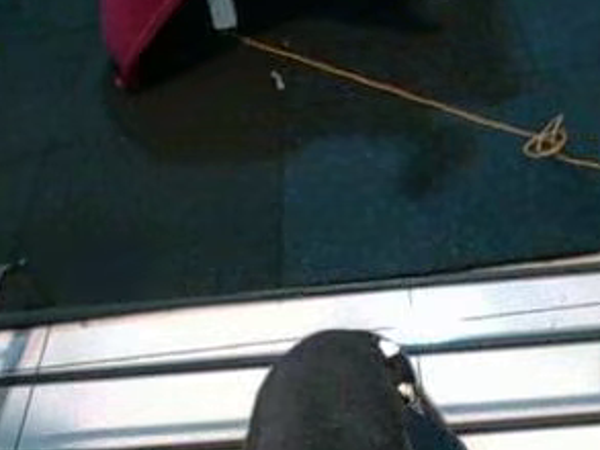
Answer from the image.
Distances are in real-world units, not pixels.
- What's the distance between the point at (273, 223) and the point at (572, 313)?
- 0.455 m
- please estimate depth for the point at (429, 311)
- 1.091 m
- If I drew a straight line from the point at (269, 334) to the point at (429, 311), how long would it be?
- 0.216 m
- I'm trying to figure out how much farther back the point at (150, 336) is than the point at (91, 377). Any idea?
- 0.174 m
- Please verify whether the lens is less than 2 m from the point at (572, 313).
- Yes
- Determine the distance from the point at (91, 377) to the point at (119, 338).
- 0.182 m
